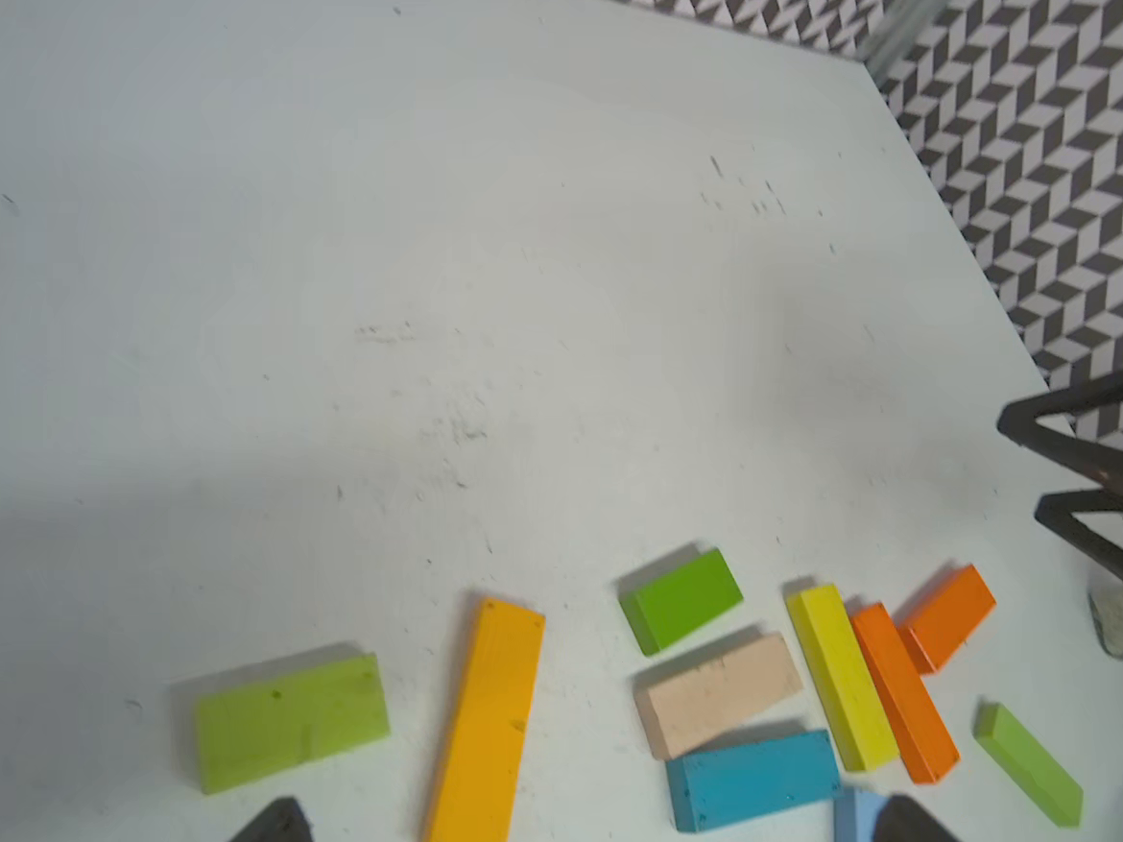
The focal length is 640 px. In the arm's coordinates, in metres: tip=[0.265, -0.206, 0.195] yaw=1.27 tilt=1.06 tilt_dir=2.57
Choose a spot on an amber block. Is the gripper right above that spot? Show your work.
Amber block: at (486, 728)
Spot straight below the gripper: (350, 829)
Gap right in the image ≈ 0.045 m
Gap up in the image ≈ 0.033 m
Image right, in the arm's axes = (cos(yaw), sin(yaw)) = (cos(1.27), sin(1.27)) = (0.296, 0.955)
Image up, in the arm's axes = (-sin(yaw), cos(yaw)) = (-0.955, 0.296)
Move = gap right × image right + gap up × image up = 0.045 × (0.296, 0.955) + 0.033 × (-0.955, 0.296) = (-0.018, 0.053) m
Target = tip + move = (0.265, -0.206) + (-0.018, 0.053) = (0.247, -0.153) m
Length of the move = √((-0.018)² + 0.053²) = 0.056 m
Lined up (within 0.02 m)? 0.056 ≥ 0.02, so no
